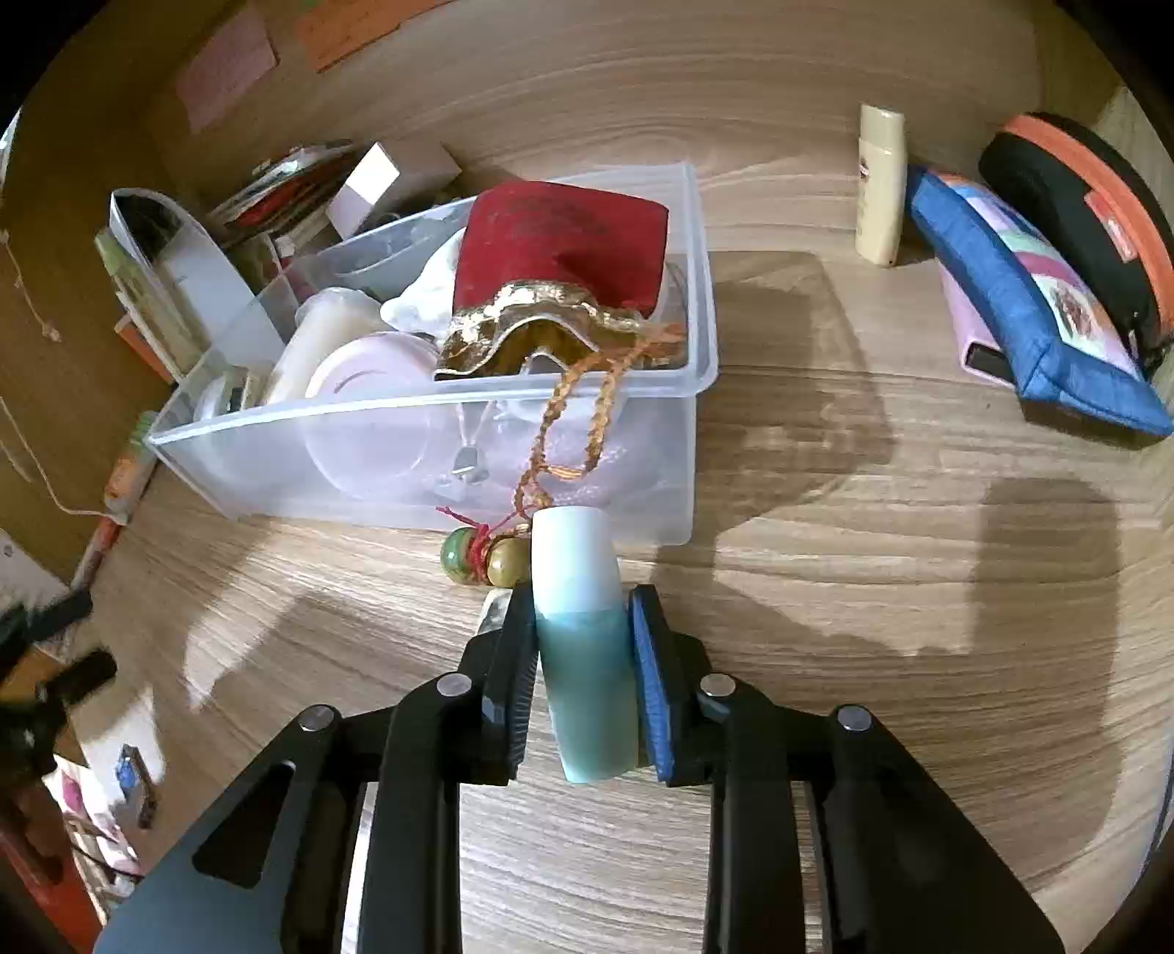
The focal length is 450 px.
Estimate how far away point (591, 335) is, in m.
0.107
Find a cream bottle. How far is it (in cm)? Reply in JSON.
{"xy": [881, 184], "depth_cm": 16.6}
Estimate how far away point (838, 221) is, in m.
0.232
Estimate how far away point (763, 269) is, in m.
0.226
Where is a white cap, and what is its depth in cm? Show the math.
Location: (575, 561)
Opposite edges: (569, 507), (579, 612)
Span in pixels = sqrt((579 - 569)^2 + (612 - 507)^2) = 105 px
Real span ≈ 2.7 cm
Distance = focal length * real span / span in pixels = 450 * 2.7 / 105 = 11.6 cm
